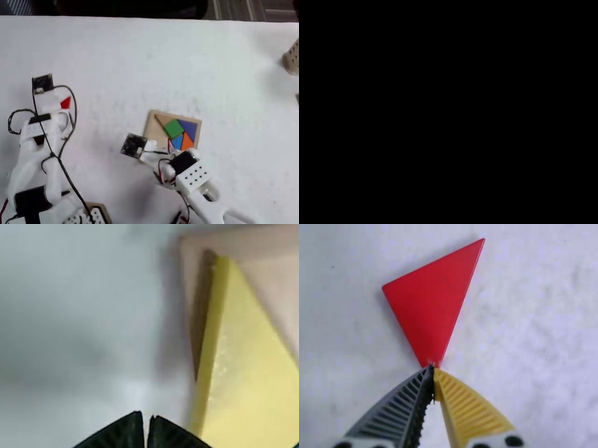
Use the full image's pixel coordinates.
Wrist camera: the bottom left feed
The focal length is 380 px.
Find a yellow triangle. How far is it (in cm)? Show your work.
Location: (247, 387)
Endpoints: (193, 397), (284, 341)
Span in pixels = sqrt((284 - 193)^2 + (397 - 341)^2) = 107 px
Physical span: about 3.6 cm
Depth = focal length * physical span / span in pixels = 380 * 3.6 / 107 = 12.8 cm
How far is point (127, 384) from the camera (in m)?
0.132
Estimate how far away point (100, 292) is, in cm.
12.1
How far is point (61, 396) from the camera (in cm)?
13.3
